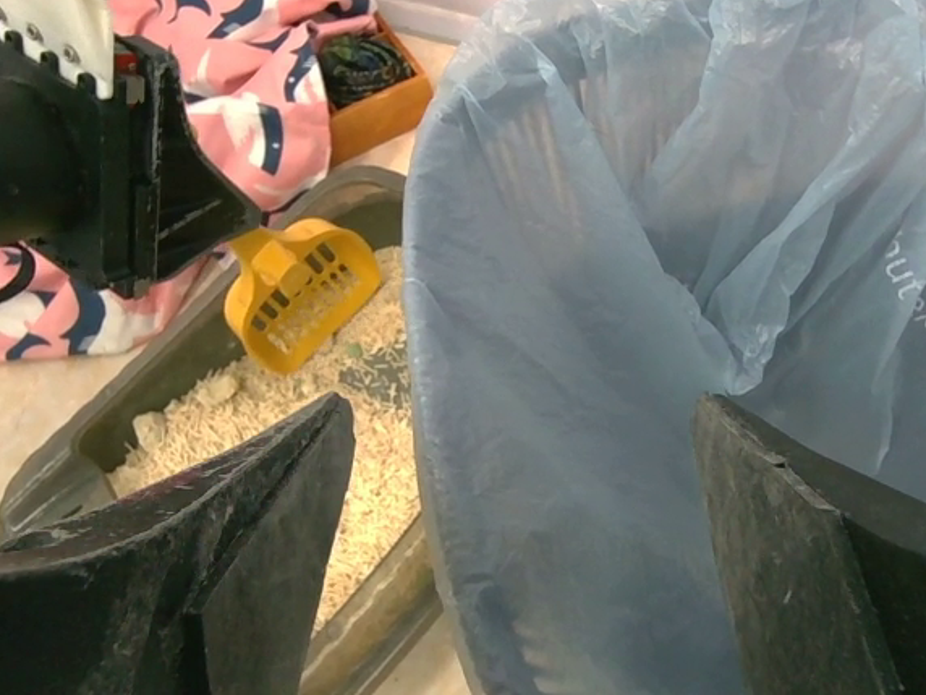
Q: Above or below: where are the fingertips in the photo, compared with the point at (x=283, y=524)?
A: above
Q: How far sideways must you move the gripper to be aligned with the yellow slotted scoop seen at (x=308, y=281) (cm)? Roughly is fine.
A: left 14cm
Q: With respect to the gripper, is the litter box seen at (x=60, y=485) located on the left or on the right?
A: left
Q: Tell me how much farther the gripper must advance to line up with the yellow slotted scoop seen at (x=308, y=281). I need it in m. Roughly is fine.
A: approx. 0.21m
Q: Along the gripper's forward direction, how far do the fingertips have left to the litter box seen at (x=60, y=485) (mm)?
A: approx. 106mm
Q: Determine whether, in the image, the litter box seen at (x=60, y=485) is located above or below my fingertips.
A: below
